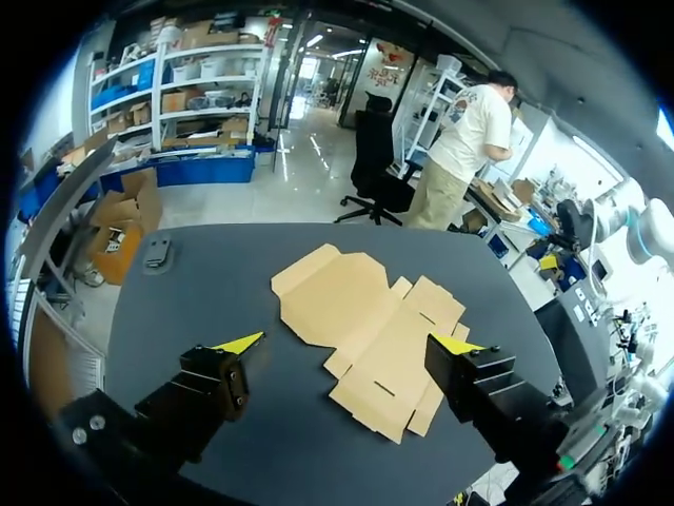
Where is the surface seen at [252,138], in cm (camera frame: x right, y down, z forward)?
(-100.1, -129.4, 193.6)

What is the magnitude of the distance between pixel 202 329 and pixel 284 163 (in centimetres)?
250.7

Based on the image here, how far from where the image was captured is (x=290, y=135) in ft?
10.52

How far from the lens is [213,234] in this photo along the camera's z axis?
45.7 centimetres

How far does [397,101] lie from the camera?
2.49 metres

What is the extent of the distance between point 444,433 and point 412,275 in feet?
1.25

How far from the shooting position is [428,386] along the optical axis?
34.7 centimetres

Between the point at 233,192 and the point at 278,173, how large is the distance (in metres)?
0.61

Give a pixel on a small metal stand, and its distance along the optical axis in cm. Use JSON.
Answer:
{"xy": [159, 254], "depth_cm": 35.0}

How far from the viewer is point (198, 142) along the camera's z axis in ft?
5.69

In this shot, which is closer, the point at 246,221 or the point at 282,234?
the point at 282,234

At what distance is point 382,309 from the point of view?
447mm

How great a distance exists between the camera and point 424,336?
42.5cm

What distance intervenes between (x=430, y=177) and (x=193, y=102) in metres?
2.33

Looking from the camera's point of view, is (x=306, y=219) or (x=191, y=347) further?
(x=306, y=219)

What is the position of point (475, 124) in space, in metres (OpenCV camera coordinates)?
(0.663, -0.700, 0.840)

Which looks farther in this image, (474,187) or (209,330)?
(474,187)

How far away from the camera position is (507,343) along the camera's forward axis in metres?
0.46
